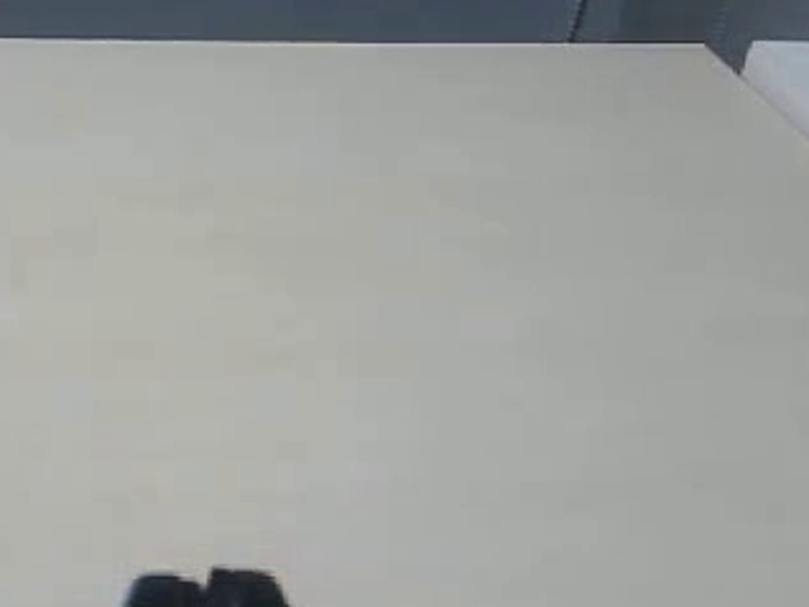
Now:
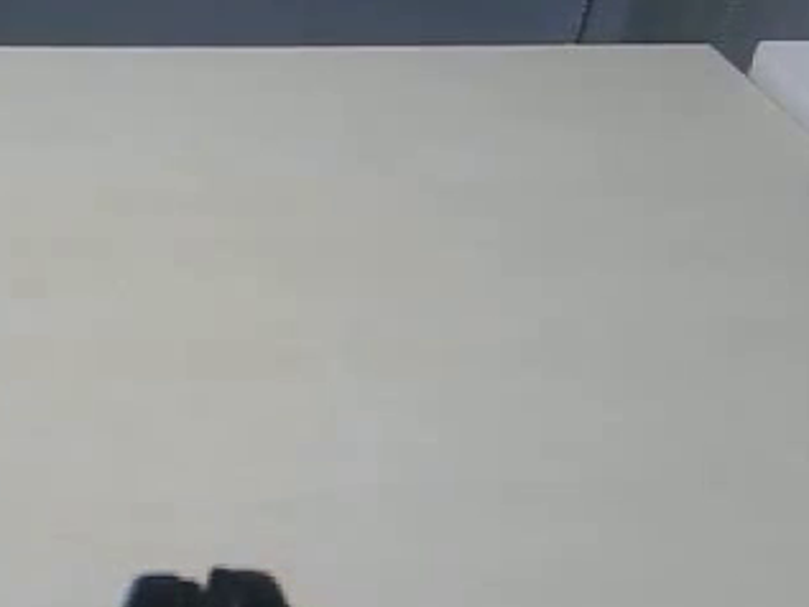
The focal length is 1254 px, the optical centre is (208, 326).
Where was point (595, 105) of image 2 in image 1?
[591, 104]
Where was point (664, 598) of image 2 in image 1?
[658, 596]
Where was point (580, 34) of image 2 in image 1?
[574, 32]
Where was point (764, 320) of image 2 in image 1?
[758, 320]
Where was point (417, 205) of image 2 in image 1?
[412, 201]
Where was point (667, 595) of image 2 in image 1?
[660, 594]
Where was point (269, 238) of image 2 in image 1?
[264, 233]
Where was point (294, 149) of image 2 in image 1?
[290, 144]
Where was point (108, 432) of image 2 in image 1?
[102, 426]
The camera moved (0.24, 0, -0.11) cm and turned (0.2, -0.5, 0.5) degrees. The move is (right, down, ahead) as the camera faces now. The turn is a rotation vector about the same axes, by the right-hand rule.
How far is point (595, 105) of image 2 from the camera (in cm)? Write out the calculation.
In image 1: (591, 104)
Lens distortion: small
With the camera's turn undone = (591, 104) rotated by (-0.2, 0.5, -0.5) degrees = (601, 105)
Disparity in x = 601 - 595 = 6 px, too small to triangulate
Depth by eye ≈ 62.5 cm
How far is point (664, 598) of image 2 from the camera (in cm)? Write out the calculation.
In image 1: (658, 596)
Lens distortion: small
With the camera's turn undone = (658, 596) rotated by (-0.2, 0.5, -0.5) degrees = (673, 597)
Disparity in x = 673 - 664 = 9 px, too small to triangulate
Depth by eye ≈ 36.1 cm
